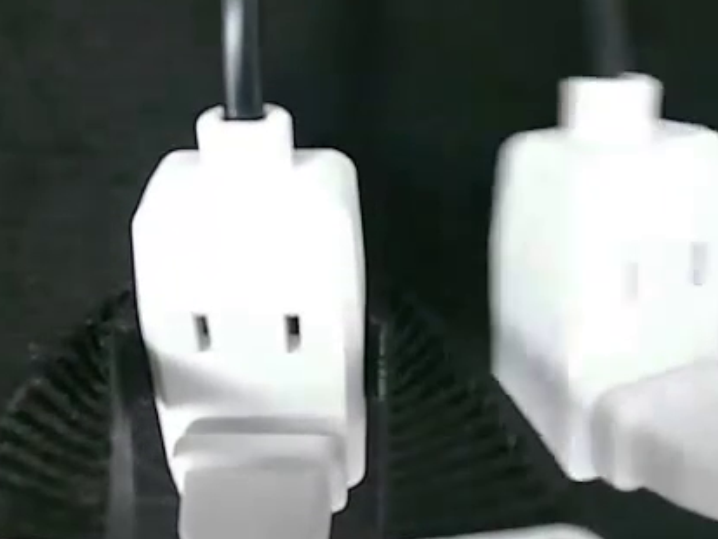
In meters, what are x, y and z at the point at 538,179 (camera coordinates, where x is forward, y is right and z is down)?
(0.115, 0.026, -0.013)

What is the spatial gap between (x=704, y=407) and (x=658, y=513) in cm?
5.1

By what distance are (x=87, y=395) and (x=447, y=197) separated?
63mm

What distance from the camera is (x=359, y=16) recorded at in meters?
0.117

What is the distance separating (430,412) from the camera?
103 millimetres

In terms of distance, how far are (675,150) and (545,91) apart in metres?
0.024

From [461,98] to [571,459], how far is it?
0.057 m

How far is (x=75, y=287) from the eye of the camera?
12.9 centimetres

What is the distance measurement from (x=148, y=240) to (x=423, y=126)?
48 millimetres

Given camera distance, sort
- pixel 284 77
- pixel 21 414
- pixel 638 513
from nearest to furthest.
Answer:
pixel 21 414 → pixel 284 77 → pixel 638 513

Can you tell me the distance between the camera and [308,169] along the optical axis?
4.01 inches

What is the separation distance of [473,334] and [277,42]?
0.061 meters

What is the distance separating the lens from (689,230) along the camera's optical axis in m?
0.111

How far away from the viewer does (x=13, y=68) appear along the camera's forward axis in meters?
0.113

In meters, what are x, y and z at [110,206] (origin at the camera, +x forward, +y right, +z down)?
(0.123, -0.040, -0.010)

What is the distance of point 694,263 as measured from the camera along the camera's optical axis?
0.114 m

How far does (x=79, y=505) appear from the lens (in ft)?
0.291

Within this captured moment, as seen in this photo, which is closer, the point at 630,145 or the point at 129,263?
the point at 630,145

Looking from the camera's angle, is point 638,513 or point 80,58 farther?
point 638,513

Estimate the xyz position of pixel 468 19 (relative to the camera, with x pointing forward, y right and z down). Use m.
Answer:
(0.119, 0.017, -0.038)

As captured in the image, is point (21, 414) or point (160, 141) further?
point (160, 141)

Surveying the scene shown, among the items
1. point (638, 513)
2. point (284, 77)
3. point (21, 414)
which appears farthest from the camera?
point (638, 513)

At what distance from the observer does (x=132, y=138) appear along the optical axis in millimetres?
119
